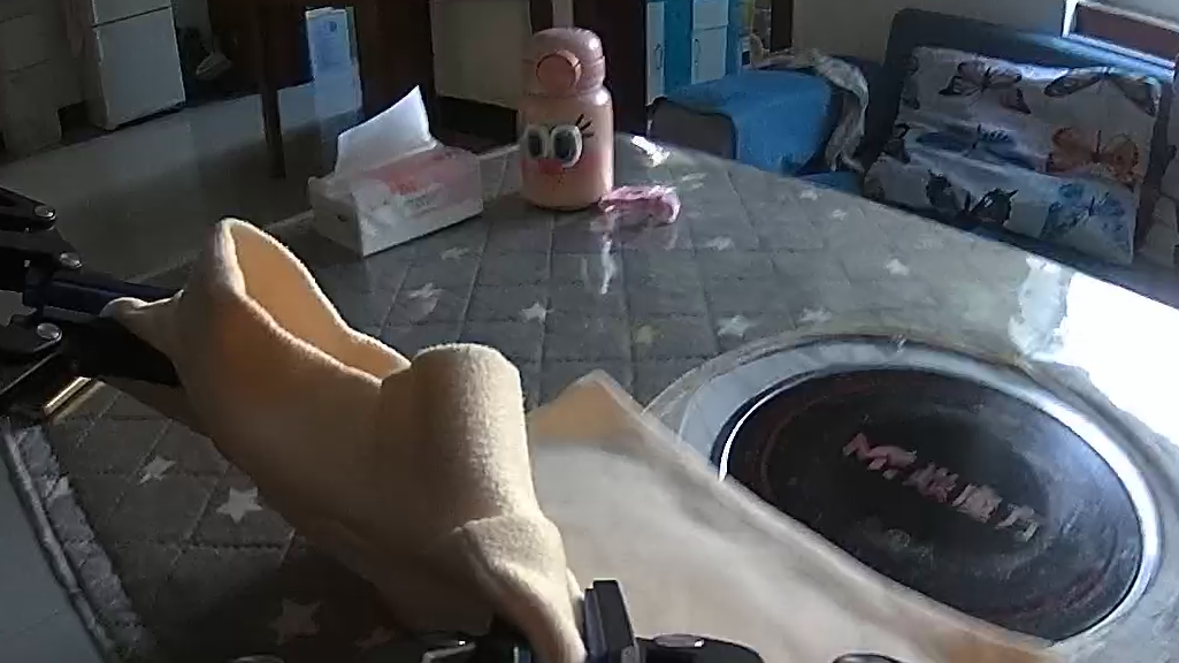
Operator: The round black hotplate is not as close as the pink cartoon bottle located at 566,108 to which side edge of the photo, left or right?
Robot: Left.
Operator: To put a marker next to the pink cartoon bottle located at 566,108 on the side farthest from the round black hotplate, should it go on the left or right of the pink cartoon bottle located at 566,108 in the photo?
Robot: Left.
Operator: If the robot collected items in top-down order as shown in the photo, which of the pink cartoon bottle located at 566,108 or the round black hotplate would be collected earlier?
Robot: The pink cartoon bottle.
Operator: Suppose the pink cartoon bottle located at 566,108 and the round black hotplate were aligned directly in front of the lens, one behind the other. Which would be hidden, the round black hotplate or the pink cartoon bottle located at 566,108?
Robot: The pink cartoon bottle.
Operator: Is it correct to say that the pink cartoon bottle located at 566,108 sits farther from the camera than the round black hotplate?
Robot: Yes.
